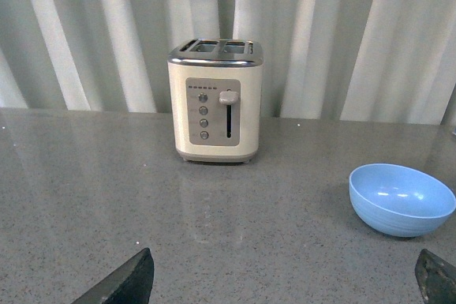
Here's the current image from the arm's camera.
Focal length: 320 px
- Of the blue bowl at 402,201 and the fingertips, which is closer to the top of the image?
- The blue bowl at 402,201 is nearer the top of the image than the fingertips.
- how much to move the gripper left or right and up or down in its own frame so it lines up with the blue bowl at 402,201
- Move 21.0 cm to the right and 16.7 cm down.
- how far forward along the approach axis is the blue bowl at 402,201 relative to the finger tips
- 31.0 cm or so.
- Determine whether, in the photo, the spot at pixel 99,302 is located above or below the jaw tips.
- In the photo, the spot at pixel 99,302 is below the jaw tips.
